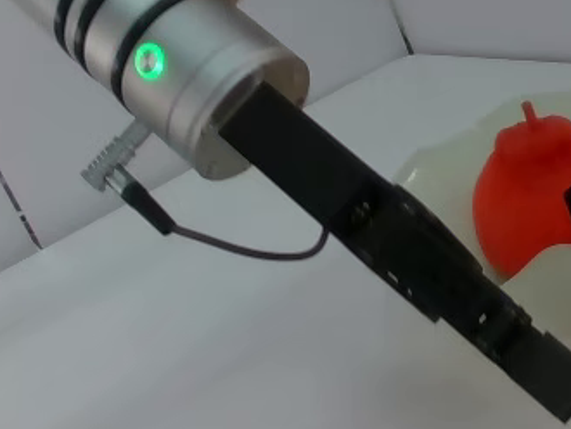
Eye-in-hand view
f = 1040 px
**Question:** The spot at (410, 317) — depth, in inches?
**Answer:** ~21.8 inches

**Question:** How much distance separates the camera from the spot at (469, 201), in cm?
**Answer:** ~58.2 centimeters

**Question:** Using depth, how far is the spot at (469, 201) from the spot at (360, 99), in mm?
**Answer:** ~389 millimeters

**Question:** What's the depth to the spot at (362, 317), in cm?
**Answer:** ~57.5 centimeters

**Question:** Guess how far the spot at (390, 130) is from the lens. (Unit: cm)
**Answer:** ~84.6 centimeters

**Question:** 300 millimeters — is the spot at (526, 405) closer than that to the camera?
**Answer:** no

